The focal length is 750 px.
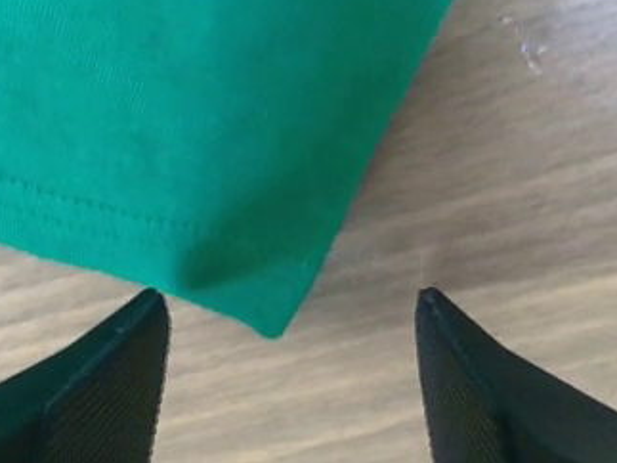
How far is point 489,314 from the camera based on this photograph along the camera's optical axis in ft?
0.520

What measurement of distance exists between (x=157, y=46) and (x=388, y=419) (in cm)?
10.7

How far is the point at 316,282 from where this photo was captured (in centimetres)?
15.7

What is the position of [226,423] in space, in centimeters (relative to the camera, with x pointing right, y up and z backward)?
(-2.1, -4.9, -19.3)

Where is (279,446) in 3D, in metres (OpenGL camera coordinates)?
(-0.007, -0.056, -0.197)

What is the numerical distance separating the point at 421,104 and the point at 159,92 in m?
0.046

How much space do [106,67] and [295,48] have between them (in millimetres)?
33

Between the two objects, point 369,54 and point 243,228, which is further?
point 243,228

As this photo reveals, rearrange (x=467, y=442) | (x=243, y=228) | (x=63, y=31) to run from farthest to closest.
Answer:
(x=243, y=228)
(x=63, y=31)
(x=467, y=442)

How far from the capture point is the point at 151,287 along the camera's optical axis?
162mm

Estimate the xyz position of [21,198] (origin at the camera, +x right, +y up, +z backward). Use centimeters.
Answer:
(-5.7, 0.7, -15.0)

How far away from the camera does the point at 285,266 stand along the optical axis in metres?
0.154

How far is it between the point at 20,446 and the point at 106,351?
0.109 feet

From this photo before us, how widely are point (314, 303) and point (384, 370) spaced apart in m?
0.026

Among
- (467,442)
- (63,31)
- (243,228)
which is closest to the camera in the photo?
(467,442)

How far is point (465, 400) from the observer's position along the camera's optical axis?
104 millimetres

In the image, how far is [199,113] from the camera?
13.3cm

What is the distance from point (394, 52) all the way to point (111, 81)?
4.9cm

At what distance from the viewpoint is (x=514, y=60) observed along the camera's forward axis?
12.1 cm

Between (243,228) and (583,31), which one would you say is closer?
(583,31)

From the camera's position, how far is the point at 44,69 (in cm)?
13.1

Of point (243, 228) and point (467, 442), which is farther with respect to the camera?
point (243, 228)

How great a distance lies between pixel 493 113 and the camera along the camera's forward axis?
0.419 ft
